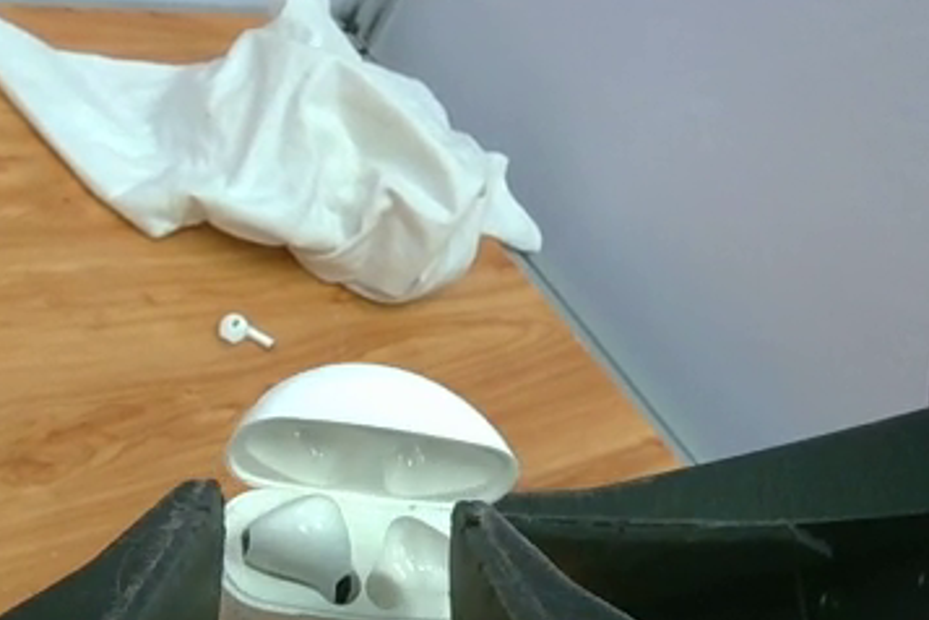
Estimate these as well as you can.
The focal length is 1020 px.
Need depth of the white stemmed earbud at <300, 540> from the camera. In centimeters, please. 15.2 centimeters
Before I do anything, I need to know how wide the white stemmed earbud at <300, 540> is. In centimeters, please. 1.6 centimeters
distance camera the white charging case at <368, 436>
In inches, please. 6.0 inches
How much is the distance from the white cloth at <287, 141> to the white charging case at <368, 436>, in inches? 18.0 inches
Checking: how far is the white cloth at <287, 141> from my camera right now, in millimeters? 583 millimeters
